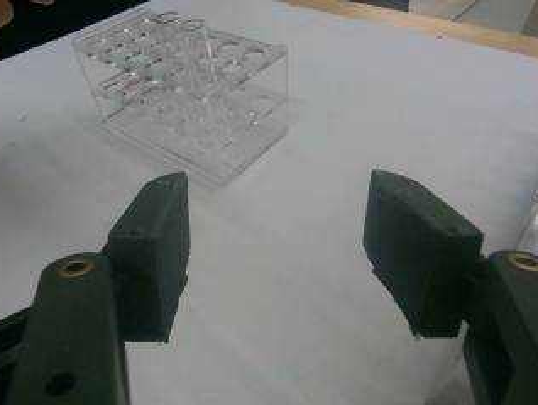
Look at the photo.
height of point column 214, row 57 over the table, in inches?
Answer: around 2.7 inches
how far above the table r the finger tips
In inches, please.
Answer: around 3.9 inches
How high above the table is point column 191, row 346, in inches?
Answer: around 0.0 inches
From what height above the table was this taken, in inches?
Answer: around 7.4 inches
